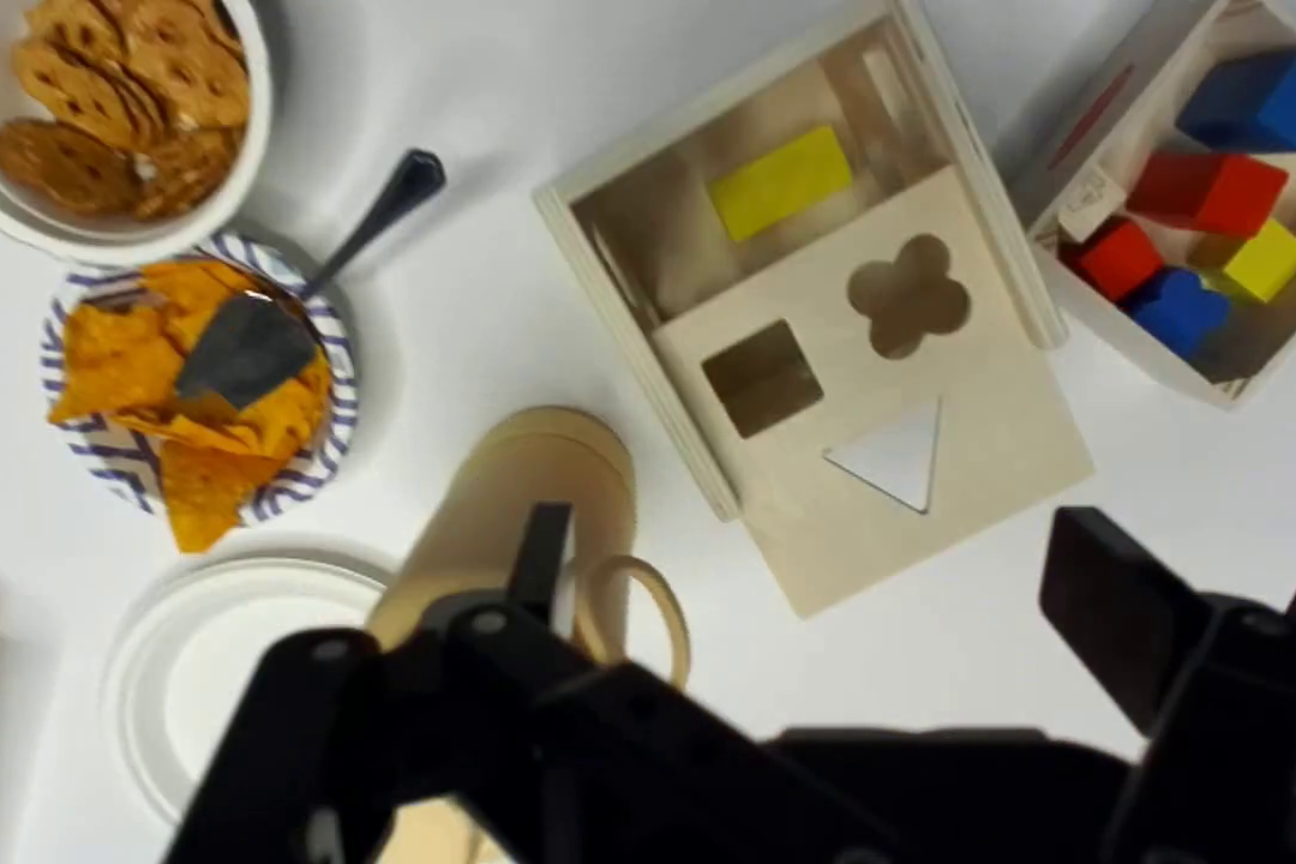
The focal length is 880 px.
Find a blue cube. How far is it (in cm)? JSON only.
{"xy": [1265, 101], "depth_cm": 36.9}
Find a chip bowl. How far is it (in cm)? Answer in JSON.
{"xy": [341, 395], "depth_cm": 42.8}
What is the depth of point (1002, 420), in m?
0.332
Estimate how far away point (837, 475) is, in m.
0.341
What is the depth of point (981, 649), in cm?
50.6
